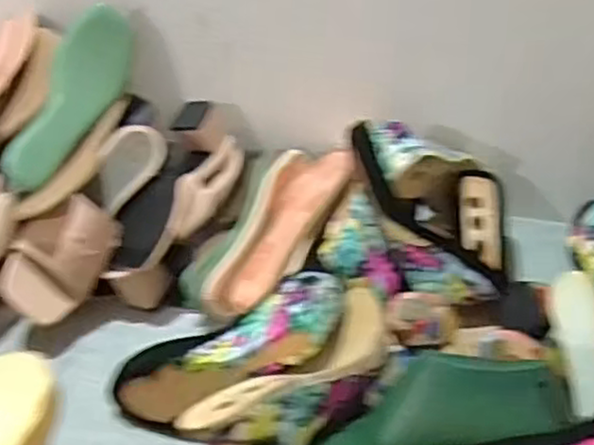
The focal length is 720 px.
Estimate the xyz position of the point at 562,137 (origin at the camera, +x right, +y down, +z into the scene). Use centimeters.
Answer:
(32.0, -10.3, 87.9)

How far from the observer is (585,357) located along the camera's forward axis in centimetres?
64.4

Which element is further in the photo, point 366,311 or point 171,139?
point 171,139

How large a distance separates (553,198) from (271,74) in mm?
372

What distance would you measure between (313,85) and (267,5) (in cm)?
10.9

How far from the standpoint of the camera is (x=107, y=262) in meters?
0.768

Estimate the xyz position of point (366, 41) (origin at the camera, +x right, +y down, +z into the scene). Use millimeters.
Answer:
(83, -218, 866)

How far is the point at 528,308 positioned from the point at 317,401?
0.248 metres

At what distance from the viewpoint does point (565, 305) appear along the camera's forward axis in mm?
672

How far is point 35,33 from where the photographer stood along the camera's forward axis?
2.780 ft

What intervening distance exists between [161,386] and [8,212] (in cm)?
25.6

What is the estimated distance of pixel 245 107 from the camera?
886mm

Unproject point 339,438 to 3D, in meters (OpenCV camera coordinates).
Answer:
(0.036, 0.184, 0.612)

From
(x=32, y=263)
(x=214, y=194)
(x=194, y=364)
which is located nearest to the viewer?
(x=194, y=364)

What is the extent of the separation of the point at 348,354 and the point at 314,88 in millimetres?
366

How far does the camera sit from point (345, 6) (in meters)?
0.848

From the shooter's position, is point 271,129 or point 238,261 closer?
point 238,261

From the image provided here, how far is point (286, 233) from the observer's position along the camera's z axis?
0.775 metres

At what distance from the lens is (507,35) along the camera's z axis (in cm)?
87.7

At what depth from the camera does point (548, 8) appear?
86.1cm

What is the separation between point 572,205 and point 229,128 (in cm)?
42.3

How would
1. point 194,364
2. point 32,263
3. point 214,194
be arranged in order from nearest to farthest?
1. point 194,364
2. point 32,263
3. point 214,194

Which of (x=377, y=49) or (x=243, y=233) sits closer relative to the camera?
(x=243, y=233)
